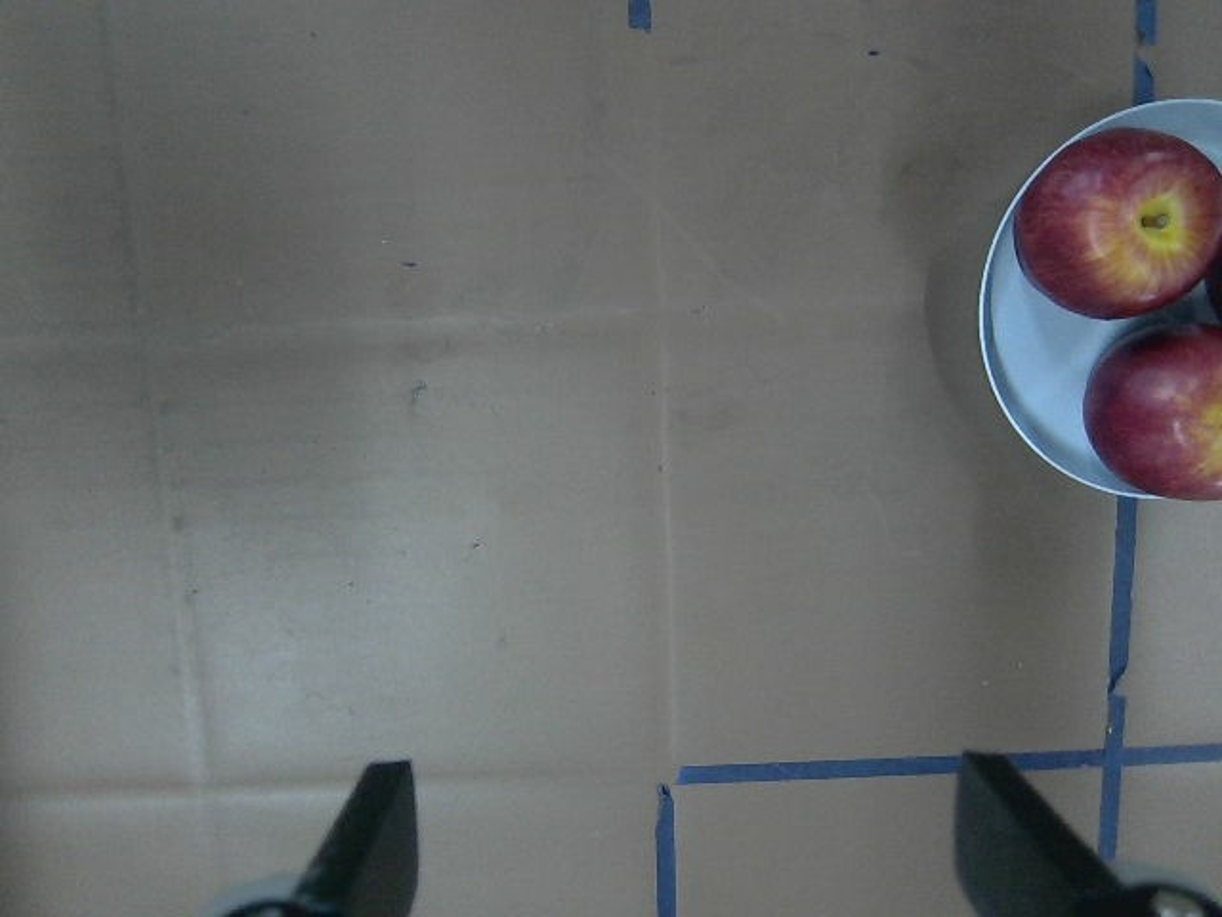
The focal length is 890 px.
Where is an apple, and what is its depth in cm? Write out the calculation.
Pixel: (1117, 220)
Edge pixels: (1117, 128), (1117, 318)
Apparent size = 318 - 128 = 190 px
Real size ≈ 7.7 cm
Depth = focal length * real size / apparent size = 890 * 7.7 / 190 = 36.1 cm
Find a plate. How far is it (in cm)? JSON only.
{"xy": [1041, 348], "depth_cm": 42.6}
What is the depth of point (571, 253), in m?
0.42
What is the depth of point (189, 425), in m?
0.43
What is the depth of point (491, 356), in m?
0.43
